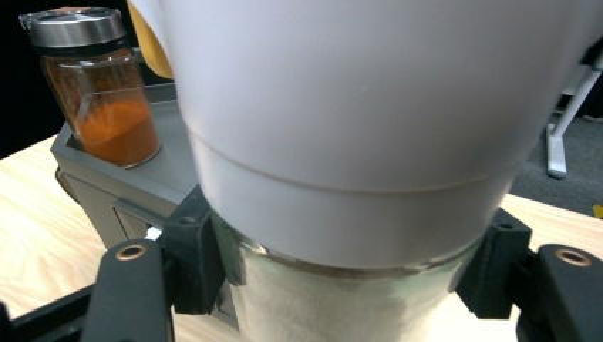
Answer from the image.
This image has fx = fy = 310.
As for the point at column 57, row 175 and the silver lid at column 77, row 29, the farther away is the point at column 57, row 175.
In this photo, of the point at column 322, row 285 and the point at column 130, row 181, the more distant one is the point at column 130, row 181.
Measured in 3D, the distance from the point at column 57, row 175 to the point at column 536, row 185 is 162.3 centimeters.
